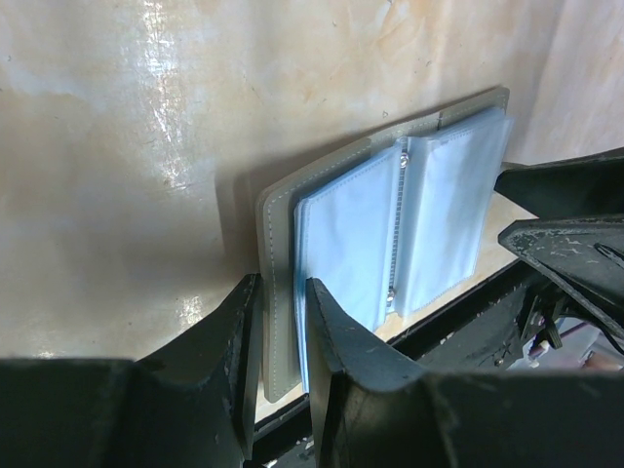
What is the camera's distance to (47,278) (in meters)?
0.104

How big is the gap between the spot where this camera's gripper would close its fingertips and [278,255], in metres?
0.014

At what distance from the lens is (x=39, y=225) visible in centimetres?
9.8

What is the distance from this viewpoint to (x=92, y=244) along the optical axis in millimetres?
108

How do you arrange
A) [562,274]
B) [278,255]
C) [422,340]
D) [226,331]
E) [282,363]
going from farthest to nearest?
[422,340] → [562,274] → [282,363] → [278,255] → [226,331]

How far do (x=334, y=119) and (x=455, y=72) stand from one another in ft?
0.235

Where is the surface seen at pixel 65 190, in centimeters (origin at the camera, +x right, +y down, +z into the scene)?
(-6.0, -1.1, 9.9)

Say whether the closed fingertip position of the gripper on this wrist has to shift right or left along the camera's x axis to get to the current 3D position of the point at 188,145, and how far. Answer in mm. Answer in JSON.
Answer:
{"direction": "left", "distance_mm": 24}

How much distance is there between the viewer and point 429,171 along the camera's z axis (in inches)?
6.95

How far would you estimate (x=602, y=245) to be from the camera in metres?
0.180

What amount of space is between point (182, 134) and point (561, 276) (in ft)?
0.560

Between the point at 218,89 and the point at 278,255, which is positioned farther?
the point at 278,255

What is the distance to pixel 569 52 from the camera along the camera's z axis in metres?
0.251

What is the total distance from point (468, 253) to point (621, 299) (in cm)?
6.8

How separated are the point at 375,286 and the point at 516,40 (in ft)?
0.446

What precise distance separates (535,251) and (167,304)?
157mm

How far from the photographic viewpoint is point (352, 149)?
156mm

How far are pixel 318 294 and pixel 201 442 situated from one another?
0.210ft

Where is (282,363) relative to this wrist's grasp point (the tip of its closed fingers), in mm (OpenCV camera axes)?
(-1, 32, 17)

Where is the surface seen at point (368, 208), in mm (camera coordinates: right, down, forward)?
(21, -10, 164)

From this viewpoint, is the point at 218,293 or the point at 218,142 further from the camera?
the point at 218,293

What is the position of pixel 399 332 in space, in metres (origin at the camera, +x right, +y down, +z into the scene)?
(0.053, 0.060, 0.261)

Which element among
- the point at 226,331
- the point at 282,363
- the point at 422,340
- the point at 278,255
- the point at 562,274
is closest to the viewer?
the point at 226,331

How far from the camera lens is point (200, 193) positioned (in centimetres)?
12.5

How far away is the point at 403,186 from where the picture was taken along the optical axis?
180 mm

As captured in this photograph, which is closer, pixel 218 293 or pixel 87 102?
pixel 87 102

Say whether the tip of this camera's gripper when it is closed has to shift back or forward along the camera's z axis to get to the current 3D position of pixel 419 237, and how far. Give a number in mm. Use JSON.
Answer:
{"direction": "forward", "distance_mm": 43}
